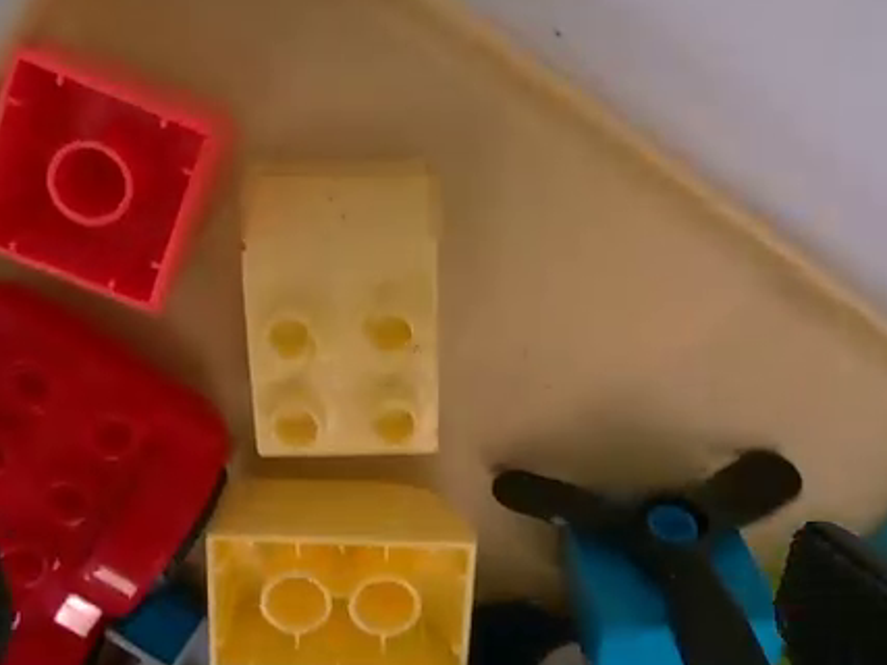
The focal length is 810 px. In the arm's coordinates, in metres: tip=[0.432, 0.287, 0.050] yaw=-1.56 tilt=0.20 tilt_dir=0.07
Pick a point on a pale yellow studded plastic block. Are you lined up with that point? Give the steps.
Pale yellow studded plastic block: pixel (341, 304)
Going straight down, the gripper lands at: (398, 411)
Error right in the image ≈ -0.009 m
Error up in the image ≈ 0.019 m
Image right, in the arm's axes = (cos(yaw), sin(yaw)) = (cos(-1.56), sin(-1.56)) = (0.011, -1.000)
Image up, in the arm's axes = (-sin(yaw), cos(yaw)) = (1.000, 0.011)
Move = error right × image right + error up × image up = -0.009 × (0.011, -1.000) + 0.019 × (1.000, 0.011) = (0.019, 0.009) m
New position = tip + move = (0.432, 0.287) + (0.019, 0.009) = (0.451, 0.296) m
Distance to move = √(0.019² + 0.009²) = 0.021 m
Lined up (within 0.02 m)? 0.021 ≥ 0.02, so no
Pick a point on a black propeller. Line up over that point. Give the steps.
Black propeller: pixel (707, 616)
Going straight down, the gripper lands at: (398, 411)
Error right in the image ≈ 0.052 m
Error up in the image ≈ -0.031 m
Image right, in the arm's axes = (cos(yaw), sin(yaw)) = (cos(-1.56), sin(-1.56)) = (0.011, -1.000)
Image up, in the arm's axes = (-sin(yaw), cos(yaw)) = (1.000, 0.011)
Move = error right × image right + error up × image up = 0.052 × (0.011, -1.000) + (-0.031) × (1.000, 0.011) = (-0.030, -0.052) m
New position = tip + move = (0.432, 0.287) + (-0.030, -0.052) = (0.402, 0.235) m
Distance to move = √((-0.030)² + (-0.052)²) = 0.060 m
Lined up already (within 0.02 m)? 0.060 ≥ 0.02, so no
